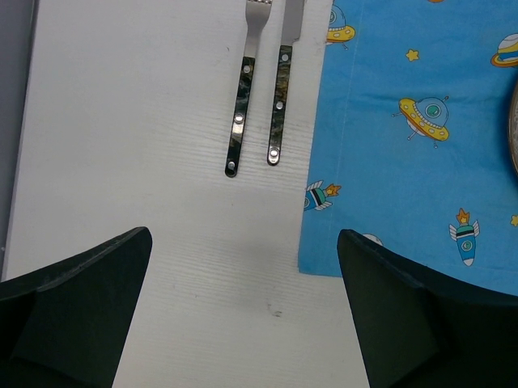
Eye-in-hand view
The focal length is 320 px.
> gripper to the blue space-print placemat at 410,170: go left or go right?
right
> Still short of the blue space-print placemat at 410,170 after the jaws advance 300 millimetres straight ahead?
no
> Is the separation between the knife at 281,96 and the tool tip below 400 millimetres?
yes
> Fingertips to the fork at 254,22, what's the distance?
245 millimetres
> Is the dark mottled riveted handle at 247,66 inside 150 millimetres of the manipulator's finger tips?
no
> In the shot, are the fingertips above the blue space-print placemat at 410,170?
no
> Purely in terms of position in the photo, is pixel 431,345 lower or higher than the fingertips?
lower
